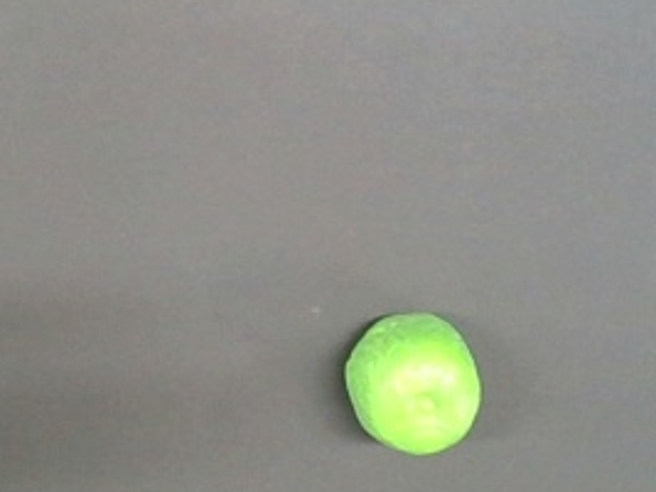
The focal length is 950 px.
(1) The spot at (13, 330) — depth (inches)? Roughly is fine.
Solution: approx. 22 in
(2) How far does the camera sit from the spot at (369, 79) (inches)? Roughly is fine.
Solution: approx. 22 in
(3) Range to the spot at (210, 156) (inches)? Roughly is fine.
Solution: approx. 22 in
